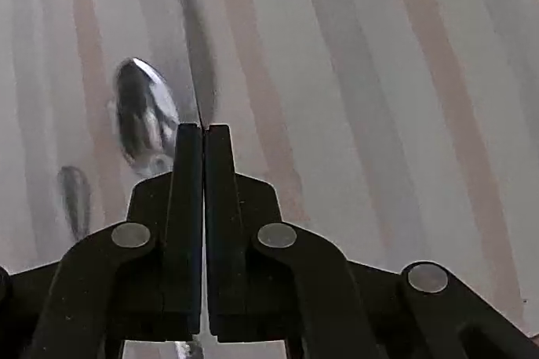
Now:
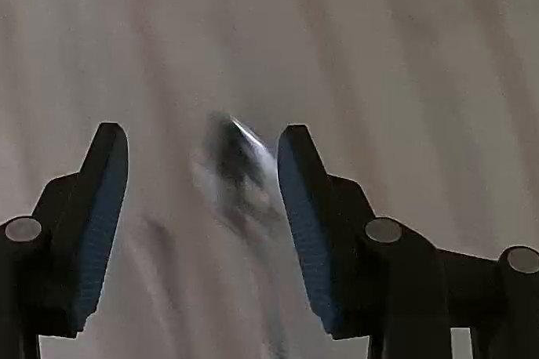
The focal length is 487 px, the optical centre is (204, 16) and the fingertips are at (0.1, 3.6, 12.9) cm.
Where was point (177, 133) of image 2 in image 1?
[101, 84]
